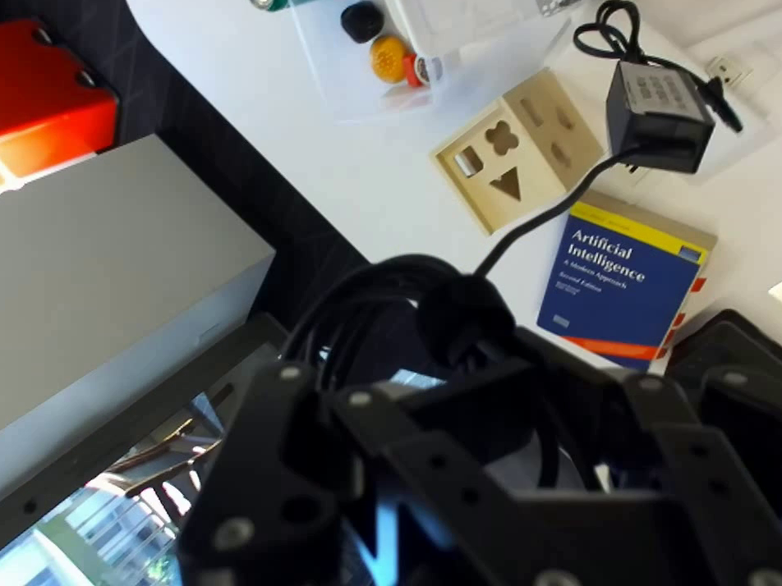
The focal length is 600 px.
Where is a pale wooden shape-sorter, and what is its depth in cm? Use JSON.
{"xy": [554, 153], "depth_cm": 72.6}
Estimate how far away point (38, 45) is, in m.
2.58
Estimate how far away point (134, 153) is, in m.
2.38
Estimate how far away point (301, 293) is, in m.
2.60
